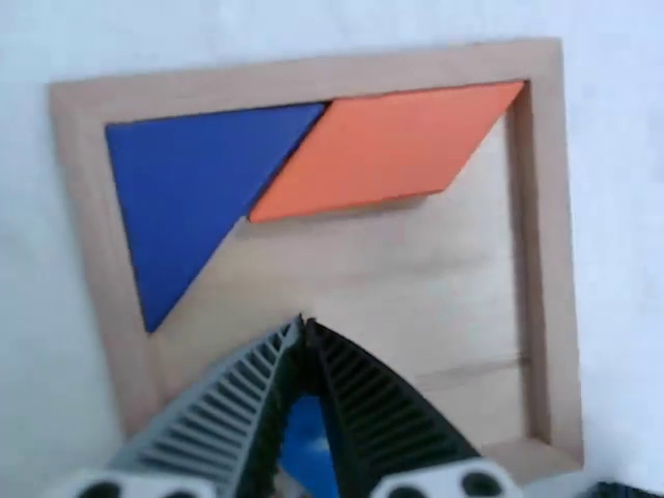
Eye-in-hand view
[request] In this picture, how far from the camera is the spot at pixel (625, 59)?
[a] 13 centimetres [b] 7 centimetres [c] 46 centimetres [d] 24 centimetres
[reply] a
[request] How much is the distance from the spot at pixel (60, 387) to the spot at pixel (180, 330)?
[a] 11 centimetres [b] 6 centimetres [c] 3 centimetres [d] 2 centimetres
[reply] c
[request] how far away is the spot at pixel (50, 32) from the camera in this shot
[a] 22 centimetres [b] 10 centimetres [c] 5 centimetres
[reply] b
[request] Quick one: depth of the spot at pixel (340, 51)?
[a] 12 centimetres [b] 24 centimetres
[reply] a
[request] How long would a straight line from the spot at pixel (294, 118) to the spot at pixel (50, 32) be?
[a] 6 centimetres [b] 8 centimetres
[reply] a
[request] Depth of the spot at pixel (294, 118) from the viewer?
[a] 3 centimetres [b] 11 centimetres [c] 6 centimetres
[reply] b
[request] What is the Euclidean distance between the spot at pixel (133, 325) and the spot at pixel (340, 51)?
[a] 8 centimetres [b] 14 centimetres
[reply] a
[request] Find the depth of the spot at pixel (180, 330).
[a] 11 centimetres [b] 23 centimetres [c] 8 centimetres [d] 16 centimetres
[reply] a
